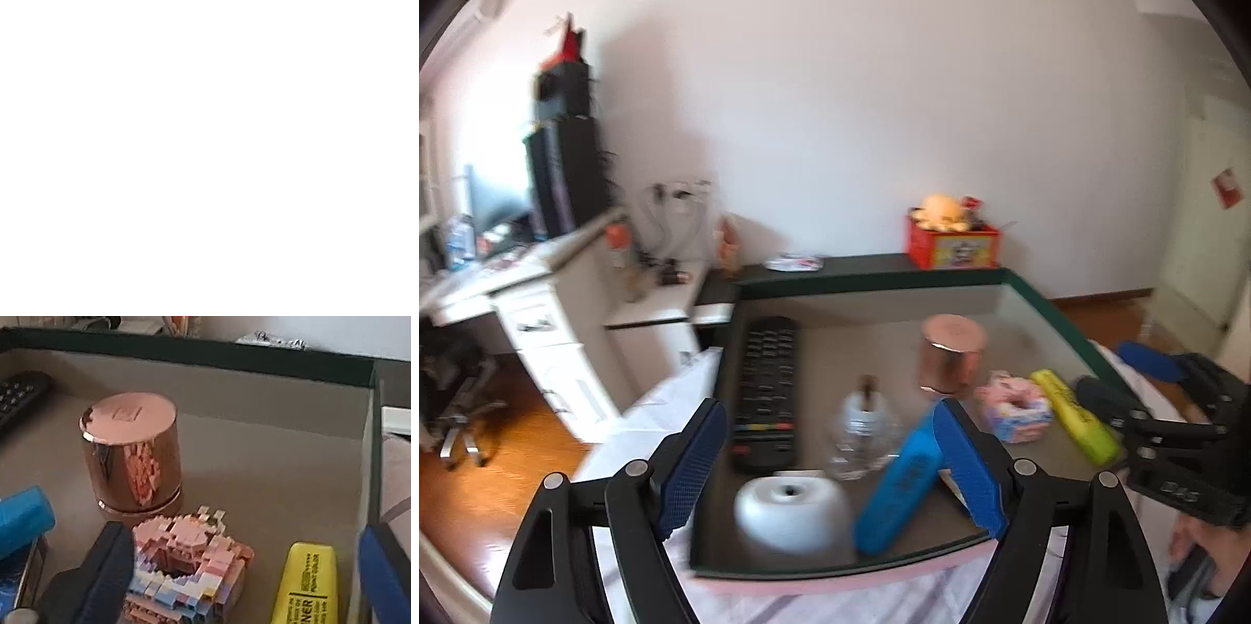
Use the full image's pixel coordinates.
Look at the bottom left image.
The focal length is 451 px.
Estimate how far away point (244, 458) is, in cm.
26.2
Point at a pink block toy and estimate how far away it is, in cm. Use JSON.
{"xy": [191, 586], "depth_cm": 15.7}
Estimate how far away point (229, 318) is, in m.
1.259
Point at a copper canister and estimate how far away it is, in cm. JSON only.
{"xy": [131, 451], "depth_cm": 19.0}
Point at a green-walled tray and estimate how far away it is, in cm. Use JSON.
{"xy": [374, 474], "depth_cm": 17.5}
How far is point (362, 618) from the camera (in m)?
0.115
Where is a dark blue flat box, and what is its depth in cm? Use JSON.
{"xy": [6, 587], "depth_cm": 15.7}
